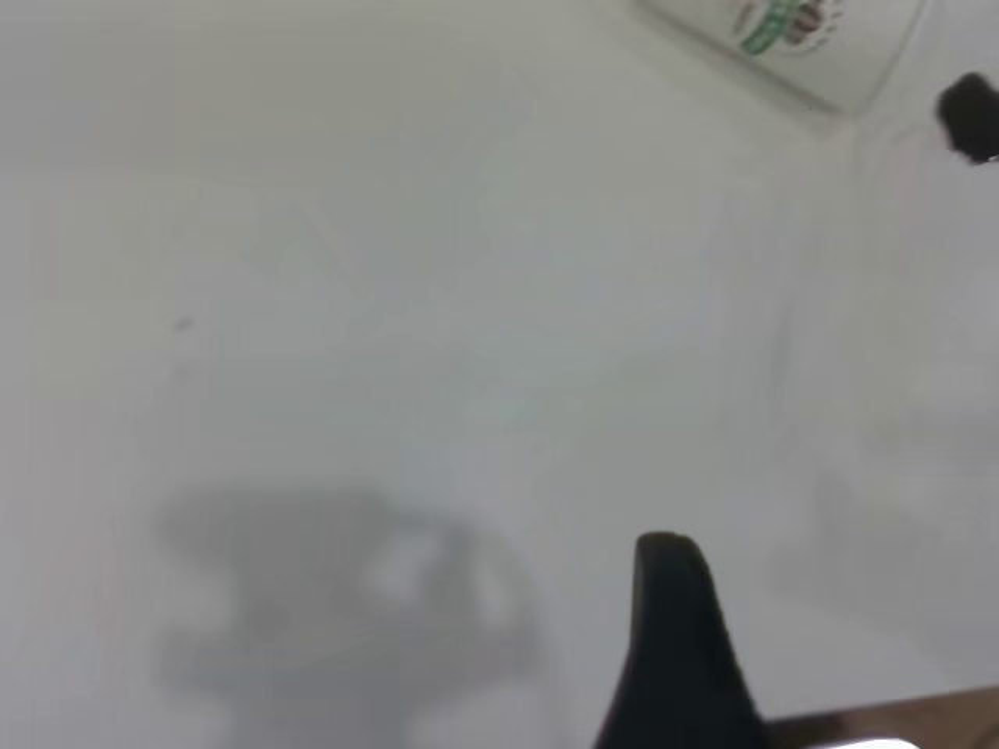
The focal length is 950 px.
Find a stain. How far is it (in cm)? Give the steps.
Location: (970, 105)
Opposite edges: (967, 74), (967, 158)
Span in pixels = 158 - 74 = 84 px
Physical span ~ 4.7 cm
Distance = focal length * physical span / span in pixels = 950 * 4.7 / 84 = 53.2 cm
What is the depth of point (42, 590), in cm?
42.1
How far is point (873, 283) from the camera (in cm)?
48.7
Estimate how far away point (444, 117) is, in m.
0.48
